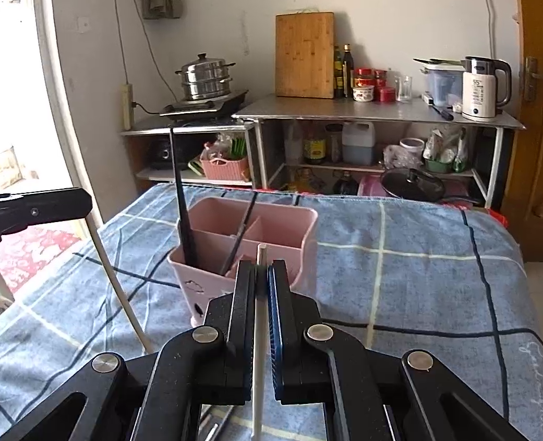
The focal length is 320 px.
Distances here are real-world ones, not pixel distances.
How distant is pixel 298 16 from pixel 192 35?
633 mm

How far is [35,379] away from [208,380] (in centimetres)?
39.5

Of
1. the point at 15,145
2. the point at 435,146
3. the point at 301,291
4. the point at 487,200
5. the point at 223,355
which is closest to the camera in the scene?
the point at 223,355

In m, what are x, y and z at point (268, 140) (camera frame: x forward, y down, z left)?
(1.415, -0.359, 0.011)

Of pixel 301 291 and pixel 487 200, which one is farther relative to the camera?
pixel 487 200

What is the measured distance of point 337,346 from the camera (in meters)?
0.08

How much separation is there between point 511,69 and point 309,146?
3.829ft

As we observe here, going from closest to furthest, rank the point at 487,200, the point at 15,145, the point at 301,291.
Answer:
1. the point at 301,291
2. the point at 487,200
3. the point at 15,145

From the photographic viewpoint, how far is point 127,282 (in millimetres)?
461

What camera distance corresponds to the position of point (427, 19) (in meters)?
1.17

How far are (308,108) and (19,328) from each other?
1262 millimetres

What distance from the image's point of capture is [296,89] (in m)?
1.51

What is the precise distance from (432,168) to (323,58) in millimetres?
741

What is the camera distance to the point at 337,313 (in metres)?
0.38

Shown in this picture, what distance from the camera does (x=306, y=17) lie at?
4.379 feet

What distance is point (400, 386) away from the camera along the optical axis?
0.07m

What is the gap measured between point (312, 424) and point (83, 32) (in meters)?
1.62

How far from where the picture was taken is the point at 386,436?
4.9 centimetres

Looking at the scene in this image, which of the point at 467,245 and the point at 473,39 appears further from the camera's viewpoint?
the point at 473,39

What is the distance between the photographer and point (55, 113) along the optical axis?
1.16 meters

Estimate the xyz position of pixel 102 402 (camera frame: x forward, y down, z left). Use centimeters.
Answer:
(5.4, 4.1, 3.6)

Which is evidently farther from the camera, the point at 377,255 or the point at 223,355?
the point at 377,255

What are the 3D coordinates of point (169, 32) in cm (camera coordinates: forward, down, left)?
(161.0, -111.4, 60.8)
